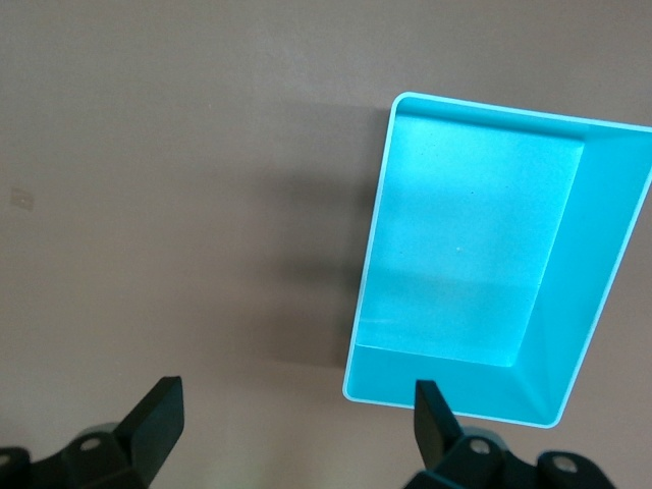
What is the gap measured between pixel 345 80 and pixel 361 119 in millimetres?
44

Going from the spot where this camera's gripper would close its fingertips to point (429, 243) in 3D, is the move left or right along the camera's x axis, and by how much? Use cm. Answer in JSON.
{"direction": "right", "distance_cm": 13.2}

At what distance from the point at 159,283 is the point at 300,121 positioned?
0.892 ft

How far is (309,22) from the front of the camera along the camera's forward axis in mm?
413

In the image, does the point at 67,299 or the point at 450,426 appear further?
the point at 67,299

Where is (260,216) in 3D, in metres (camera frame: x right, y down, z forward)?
(-0.082, -0.036, 0.475)

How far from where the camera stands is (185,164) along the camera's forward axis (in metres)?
0.461

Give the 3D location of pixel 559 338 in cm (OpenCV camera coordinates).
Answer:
(25.5, 10.2, 43.0)

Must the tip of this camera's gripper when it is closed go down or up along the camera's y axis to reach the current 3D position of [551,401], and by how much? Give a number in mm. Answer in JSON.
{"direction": "down", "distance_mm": 112}

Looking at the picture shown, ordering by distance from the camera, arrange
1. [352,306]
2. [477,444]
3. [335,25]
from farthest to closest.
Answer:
1. [352,306]
2. [335,25]
3. [477,444]

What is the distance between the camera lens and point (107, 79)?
0.438m

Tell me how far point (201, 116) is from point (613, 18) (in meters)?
0.446

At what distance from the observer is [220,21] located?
0.416 m

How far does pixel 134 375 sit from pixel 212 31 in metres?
0.456

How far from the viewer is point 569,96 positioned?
421mm

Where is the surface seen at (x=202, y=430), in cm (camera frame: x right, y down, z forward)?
(-18.4, 26.9, 57.1)

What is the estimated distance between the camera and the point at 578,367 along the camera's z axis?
0.402 meters

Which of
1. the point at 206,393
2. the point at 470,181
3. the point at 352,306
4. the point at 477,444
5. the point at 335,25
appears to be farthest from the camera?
the point at 206,393

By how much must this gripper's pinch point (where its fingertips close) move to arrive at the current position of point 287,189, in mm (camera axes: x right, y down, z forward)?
(-37, -126, 300)

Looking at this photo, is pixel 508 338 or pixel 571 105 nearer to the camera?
pixel 571 105

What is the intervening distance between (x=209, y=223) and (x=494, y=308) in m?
0.369

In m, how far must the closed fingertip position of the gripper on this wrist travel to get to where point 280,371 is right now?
0.392

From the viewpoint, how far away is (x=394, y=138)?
1.445ft

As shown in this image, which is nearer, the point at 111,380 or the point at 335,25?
the point at 335,25

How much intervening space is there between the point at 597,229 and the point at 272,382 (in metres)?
0.430

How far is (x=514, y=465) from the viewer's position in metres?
0.104

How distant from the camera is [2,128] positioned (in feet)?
1.504
